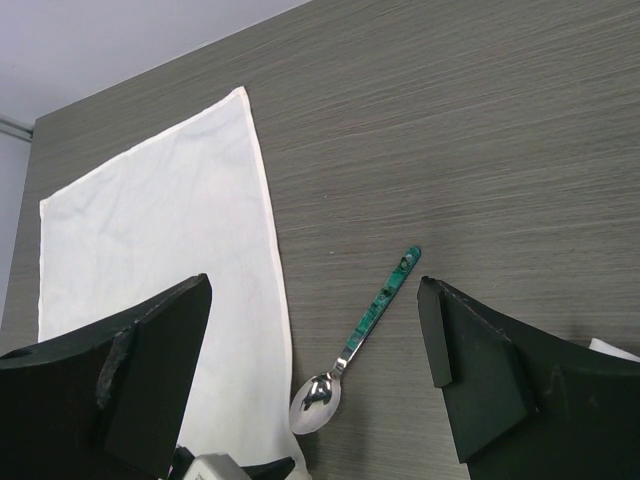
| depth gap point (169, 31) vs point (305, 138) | 0.09 m |
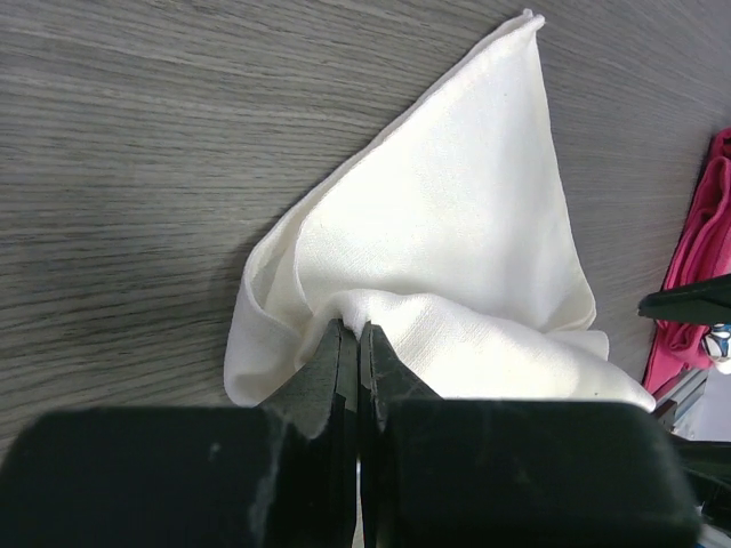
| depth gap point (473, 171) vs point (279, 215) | 0.06 m |
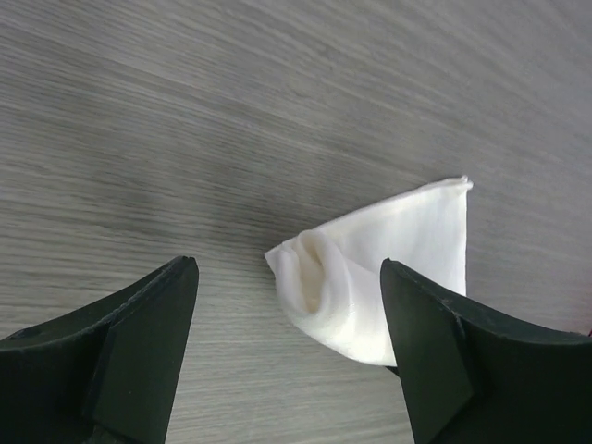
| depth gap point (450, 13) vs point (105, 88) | 0.08 m |
